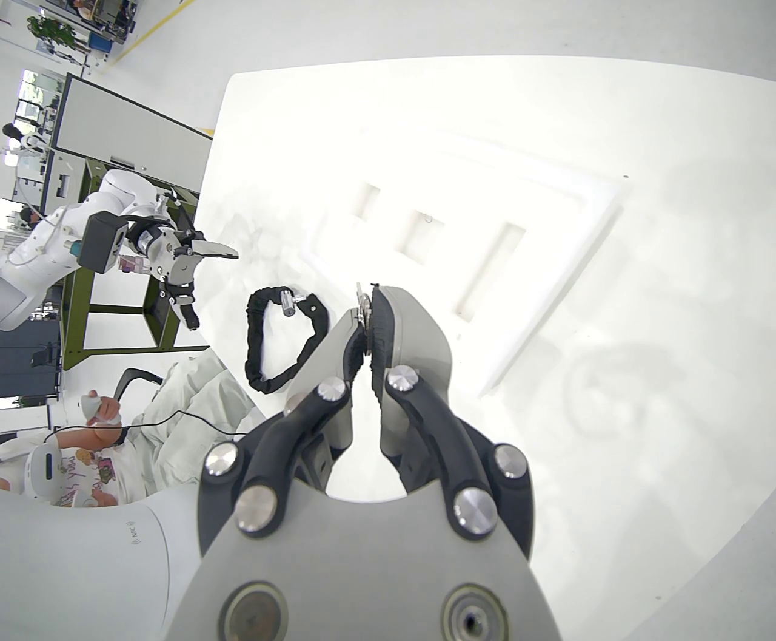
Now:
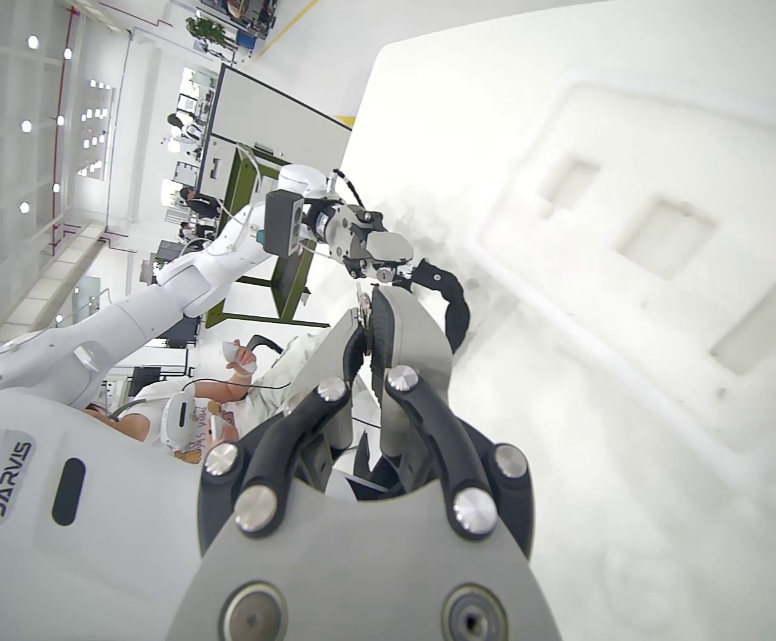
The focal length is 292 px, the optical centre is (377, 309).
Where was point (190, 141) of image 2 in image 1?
[32, 154]
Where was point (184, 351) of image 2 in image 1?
[44, 408]
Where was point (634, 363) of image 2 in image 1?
hidden
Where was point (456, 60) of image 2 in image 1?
[293, 95]
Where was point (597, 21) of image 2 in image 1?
[386, 75]
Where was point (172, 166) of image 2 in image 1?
[10, 183]
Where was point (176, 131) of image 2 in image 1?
[13, 143]
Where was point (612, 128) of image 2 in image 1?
[388, 162]
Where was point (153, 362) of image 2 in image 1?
[7, 428]
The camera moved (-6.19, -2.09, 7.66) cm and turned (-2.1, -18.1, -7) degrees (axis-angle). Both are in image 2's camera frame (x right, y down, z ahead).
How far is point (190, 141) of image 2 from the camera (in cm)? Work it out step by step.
Match in image 1: (32, 154)
Lens distortion: too large to triangulate
Depth ≈ 497.6 cm
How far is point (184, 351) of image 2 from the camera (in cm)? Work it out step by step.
Match in image 1: (44, 408)
Lens distortion: too large to triangulate
Depth ≈ 545.3 cm
